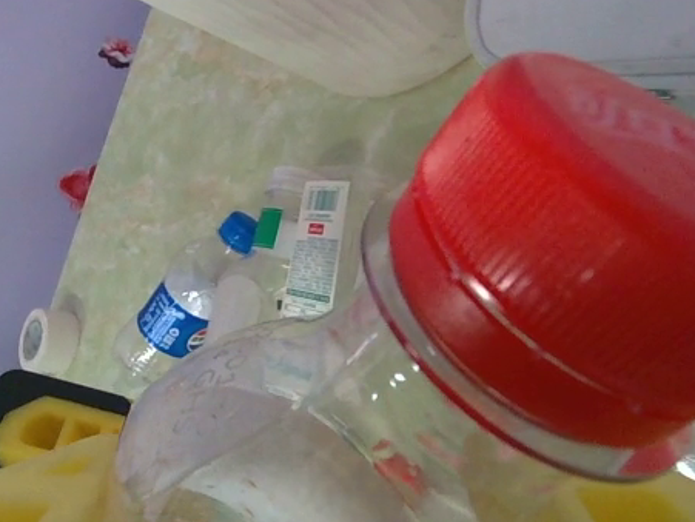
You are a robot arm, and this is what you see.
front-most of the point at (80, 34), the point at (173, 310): the point at (173, 310)
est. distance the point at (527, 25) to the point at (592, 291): 231 millimetres
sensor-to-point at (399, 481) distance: 64 millimetres
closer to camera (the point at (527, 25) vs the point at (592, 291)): the point at (592, 291)
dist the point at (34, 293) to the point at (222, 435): 771 millimetres
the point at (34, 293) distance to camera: 736 millimetres
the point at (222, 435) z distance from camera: 69 millimetres
